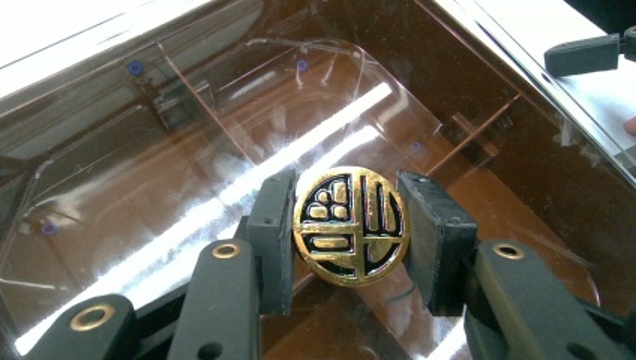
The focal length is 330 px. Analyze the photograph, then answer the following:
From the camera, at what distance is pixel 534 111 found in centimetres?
15.9

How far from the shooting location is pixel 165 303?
2.57 inches

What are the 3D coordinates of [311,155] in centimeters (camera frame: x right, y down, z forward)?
(-0.4, -1.5, 19.5)

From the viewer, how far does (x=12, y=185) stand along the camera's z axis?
0.155 m

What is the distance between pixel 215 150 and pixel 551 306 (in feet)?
0.565

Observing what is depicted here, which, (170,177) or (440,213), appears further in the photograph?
(170,177)

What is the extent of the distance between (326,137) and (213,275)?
14.7 centimetres

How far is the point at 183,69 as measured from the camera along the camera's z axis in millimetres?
174

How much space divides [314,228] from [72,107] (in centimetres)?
13.5

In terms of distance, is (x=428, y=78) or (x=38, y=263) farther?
(x=428, y=78)

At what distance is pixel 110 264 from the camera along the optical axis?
0.536 ft

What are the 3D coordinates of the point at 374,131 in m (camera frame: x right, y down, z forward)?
(0.035, -0.031, 0.204)

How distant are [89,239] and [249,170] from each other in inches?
3.51

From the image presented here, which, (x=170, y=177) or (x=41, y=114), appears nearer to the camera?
(x=41, y=114)

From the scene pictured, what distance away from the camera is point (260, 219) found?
0.249ft

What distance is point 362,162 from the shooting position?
196mm

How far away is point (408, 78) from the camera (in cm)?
21.0
